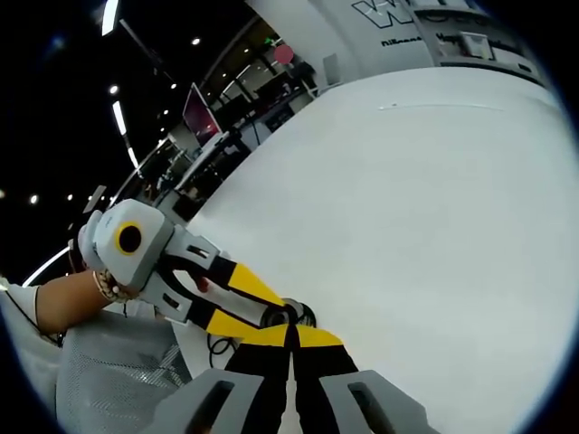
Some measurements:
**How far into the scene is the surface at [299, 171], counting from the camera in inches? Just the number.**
13

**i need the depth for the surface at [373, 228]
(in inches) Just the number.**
7

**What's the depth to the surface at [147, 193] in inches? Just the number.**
125

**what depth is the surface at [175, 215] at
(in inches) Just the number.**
128

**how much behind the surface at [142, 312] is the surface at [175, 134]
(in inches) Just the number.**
142

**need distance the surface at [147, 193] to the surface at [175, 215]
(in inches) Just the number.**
37

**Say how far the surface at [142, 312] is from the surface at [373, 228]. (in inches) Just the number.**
27

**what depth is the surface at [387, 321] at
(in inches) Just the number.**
4

